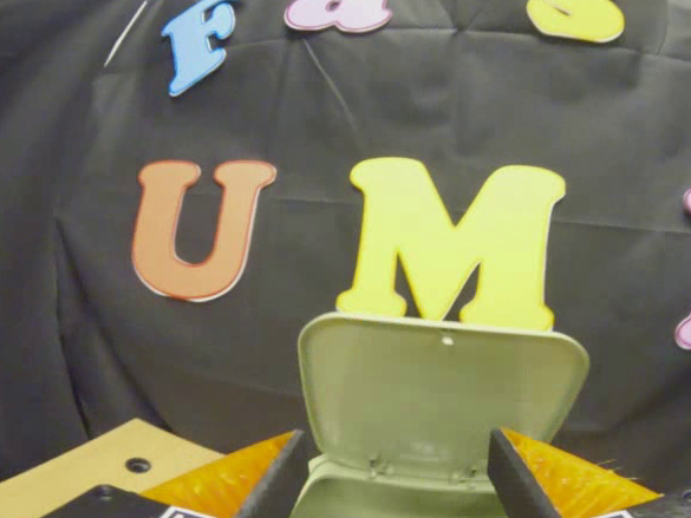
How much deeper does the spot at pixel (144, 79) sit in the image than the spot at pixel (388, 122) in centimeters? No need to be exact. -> 12
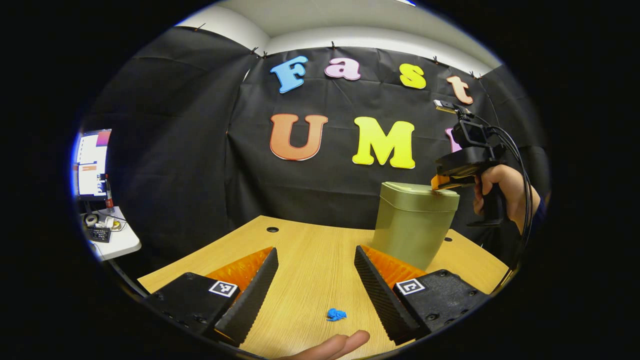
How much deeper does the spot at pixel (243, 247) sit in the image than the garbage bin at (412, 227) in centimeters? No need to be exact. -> 13
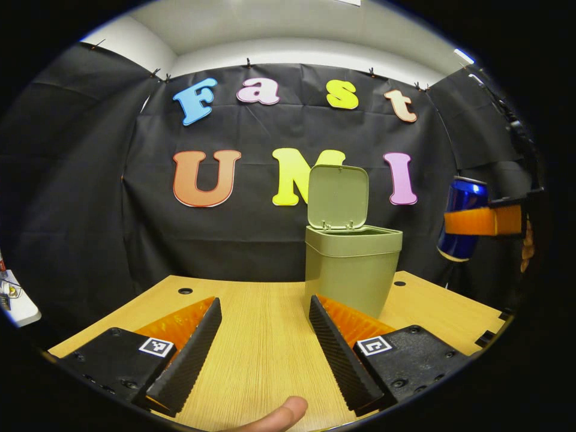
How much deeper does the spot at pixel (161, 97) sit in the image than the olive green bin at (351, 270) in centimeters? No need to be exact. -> 35
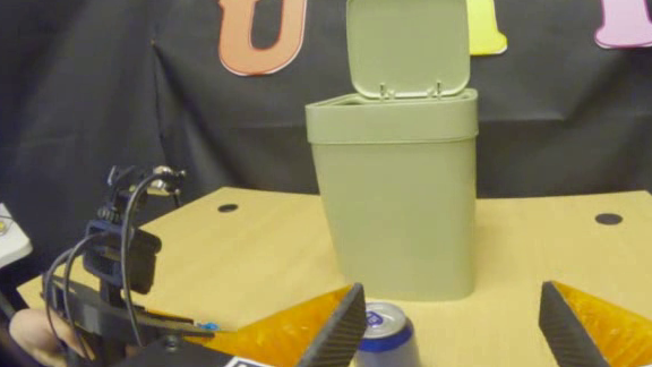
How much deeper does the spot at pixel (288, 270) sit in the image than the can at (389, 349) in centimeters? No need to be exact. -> 33
